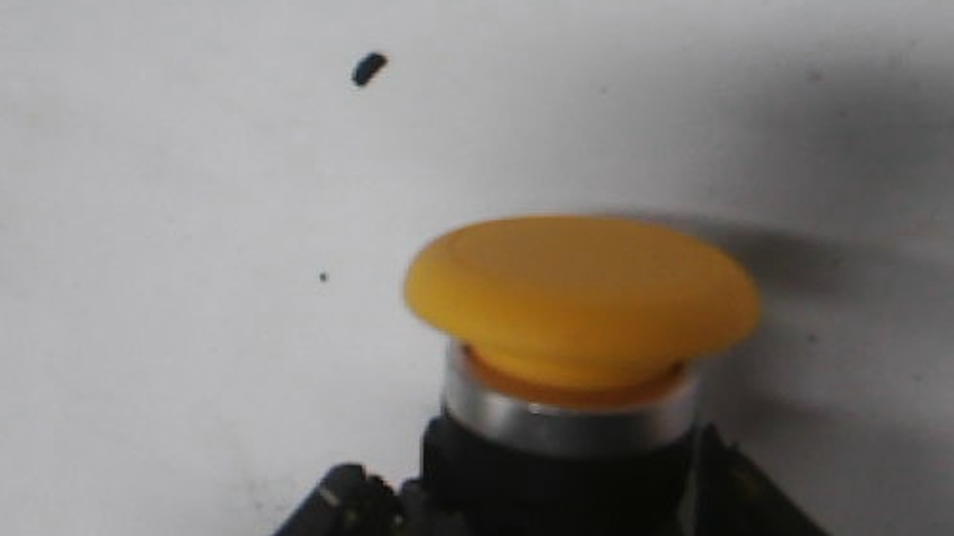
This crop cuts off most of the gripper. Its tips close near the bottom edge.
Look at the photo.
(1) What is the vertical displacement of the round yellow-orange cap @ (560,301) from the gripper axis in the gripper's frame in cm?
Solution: 3.6cm up.
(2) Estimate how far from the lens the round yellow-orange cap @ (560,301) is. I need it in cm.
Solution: 9.3cm.
